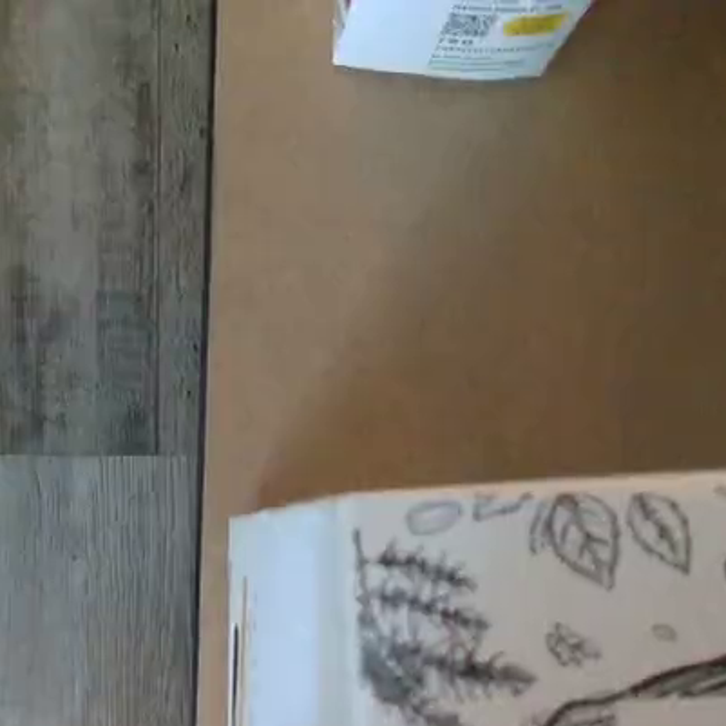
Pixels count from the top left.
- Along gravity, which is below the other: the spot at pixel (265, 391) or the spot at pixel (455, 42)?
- The spot at pixel (265, 391).
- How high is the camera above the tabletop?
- Around 11.3 in.
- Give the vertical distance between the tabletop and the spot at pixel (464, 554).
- Around 7.1 in.
